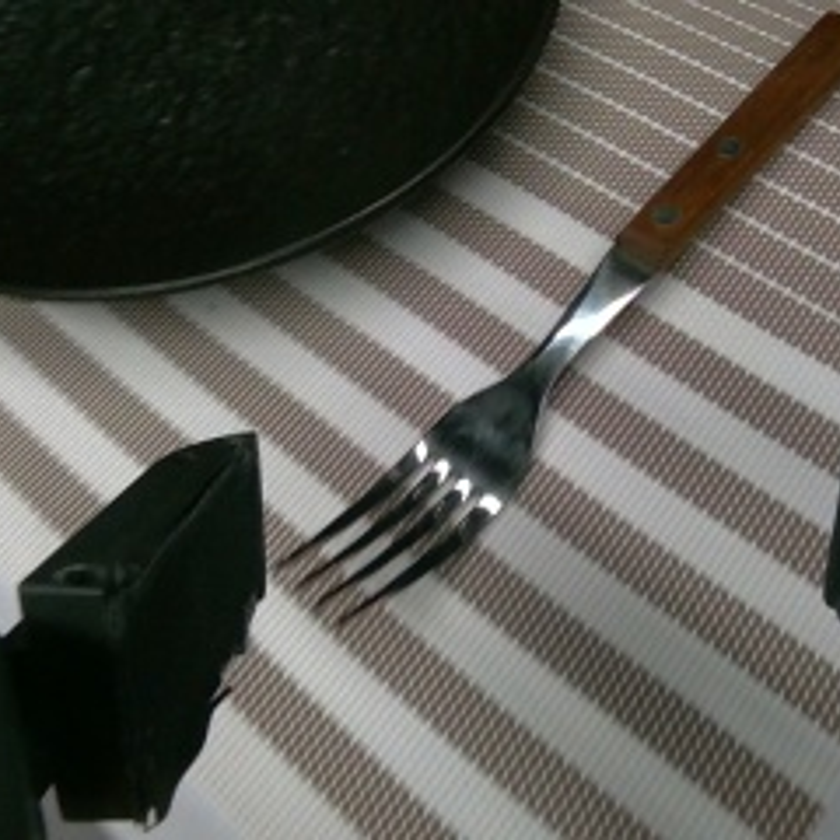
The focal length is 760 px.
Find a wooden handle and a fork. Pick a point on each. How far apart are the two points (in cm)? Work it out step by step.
Wooden handle: at (831, 50), depth ≈ 19.7 cm
Fork: at (425, 512), depth ≈ 16.5 cm
Gap in the image plane ≈ 15.6 cm
Depth gap = 19.7 − 16.5 = 3.2 cm
Distance = √(gap in the image plane² + depth gap²) = √(15.6² + 3.2²) = 15.9 cm
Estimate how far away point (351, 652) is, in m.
0.155
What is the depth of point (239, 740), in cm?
15.0
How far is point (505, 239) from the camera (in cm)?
19.3
